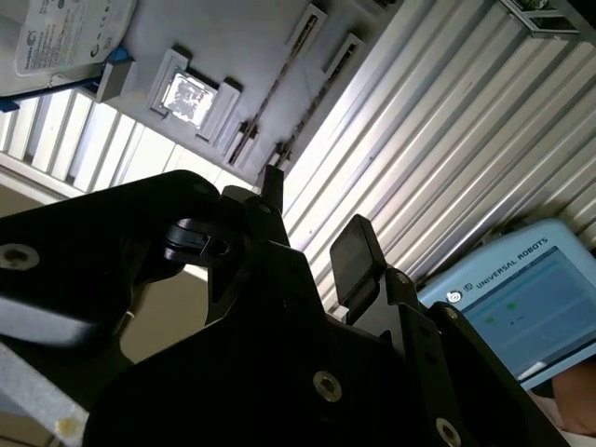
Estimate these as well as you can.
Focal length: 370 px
the surface at (527, 50) depth	0.302 m
the surface at (352, 109) depth	0.327 m
the surface at (79, 205) depth	0.081 m
the surface at (276, 174) depth	0.141 m
the surface at (418, 153) depth	0.347 m
the surface at (479, 241) depth	0.396 m
the surface at (276, 174) → the surface at (79, 205) length	0.074 m
